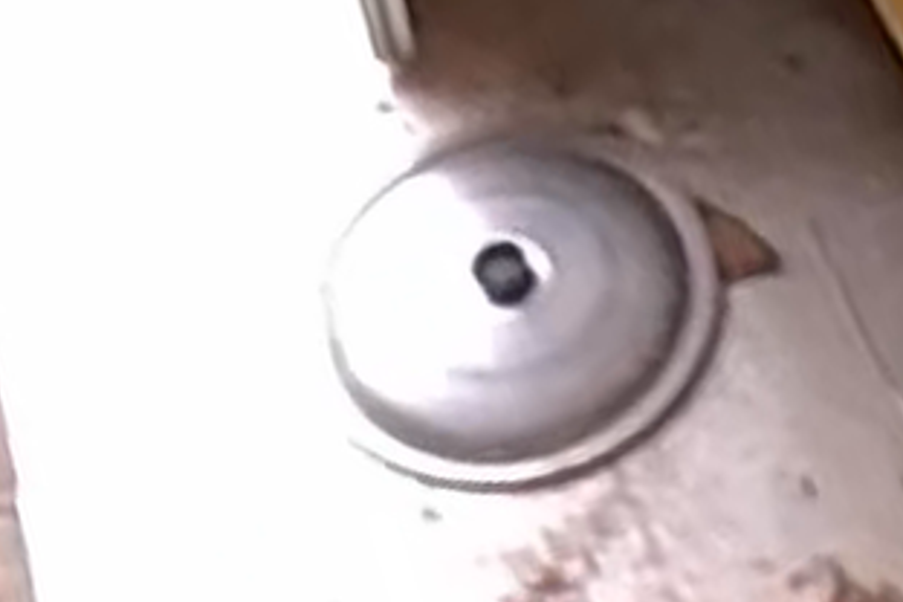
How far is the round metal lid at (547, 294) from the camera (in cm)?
158.5
